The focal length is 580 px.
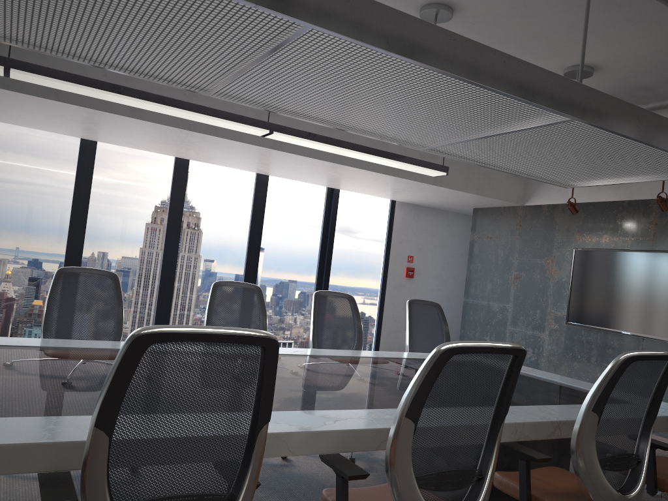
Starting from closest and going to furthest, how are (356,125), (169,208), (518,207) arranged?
(356,125), (169,208), (518,207)

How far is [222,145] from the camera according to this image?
247 inches

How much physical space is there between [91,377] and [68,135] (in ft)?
16.4

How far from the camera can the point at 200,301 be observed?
7.81 m

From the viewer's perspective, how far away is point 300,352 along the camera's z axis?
3967mm

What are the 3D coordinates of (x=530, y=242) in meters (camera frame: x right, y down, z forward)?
(2.67, -0.10, 7.88)

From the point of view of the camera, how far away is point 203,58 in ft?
9.50

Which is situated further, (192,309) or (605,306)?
(192,309)

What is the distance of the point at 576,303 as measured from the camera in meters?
6.99

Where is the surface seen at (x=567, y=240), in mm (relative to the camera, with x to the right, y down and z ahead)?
(2973, -129, 7355)

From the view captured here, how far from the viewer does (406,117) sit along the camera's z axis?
3.53 meters

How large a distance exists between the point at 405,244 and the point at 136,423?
26.4 ft

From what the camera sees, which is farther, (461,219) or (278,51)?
(461,219)

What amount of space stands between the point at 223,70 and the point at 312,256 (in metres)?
5.70

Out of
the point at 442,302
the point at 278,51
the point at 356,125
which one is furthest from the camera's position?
the point at 442,302

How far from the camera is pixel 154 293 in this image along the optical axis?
7.50 m

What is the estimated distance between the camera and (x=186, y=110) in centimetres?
463

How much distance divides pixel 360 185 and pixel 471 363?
6.12 meters

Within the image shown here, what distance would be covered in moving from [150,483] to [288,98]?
7.94 ft

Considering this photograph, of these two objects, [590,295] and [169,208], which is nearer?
[590,295]

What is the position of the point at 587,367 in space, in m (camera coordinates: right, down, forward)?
(3.03, 1.40, 6.91)

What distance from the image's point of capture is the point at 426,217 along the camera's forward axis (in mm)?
9565

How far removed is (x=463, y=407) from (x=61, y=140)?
6.39 meters
